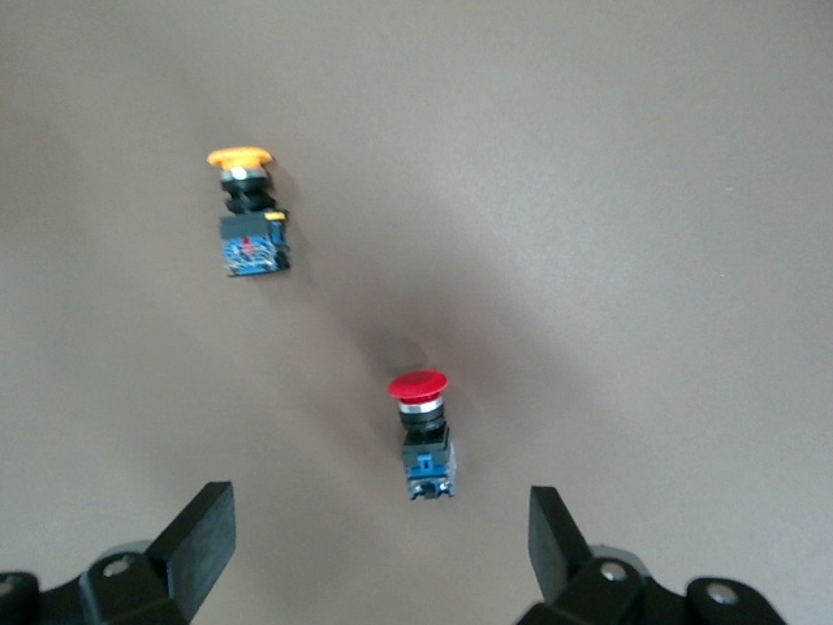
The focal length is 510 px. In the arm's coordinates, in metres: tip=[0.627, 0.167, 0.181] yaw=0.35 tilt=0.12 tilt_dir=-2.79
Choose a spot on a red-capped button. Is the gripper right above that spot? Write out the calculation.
Red-capped button: at (418, 387)
Going straight down, the gripper lands at: (430, 380)
Error right in the picture ≈ -0.006 m
Error up in the picture ≈ -0.003 m
Picture right, in the arm's axes = (cos(yaw), sin(yaw)) = (cos(0.35), sin(0.35)) = (0.939, 0.343)
Picture up, in the arm's axes = (-sin(yaw), cos(yaw)) = (-0.343, 0.939)
Move = error right × picture right + error up × picture up = -0.006 × (0.939, 0.343) + (-0.003) × (-0.343, 0.939) = (-0.005, -0.005) m
New position = tip + move = (0.627, 0.167) + (-0.005, -0.005) = (0.622, 0.162) m
Distance to move = √((-0.005)² + (-0.005)²) = 0.007 m
Lined up (within 0.02 m)? 0.007 < 0.02, so yes
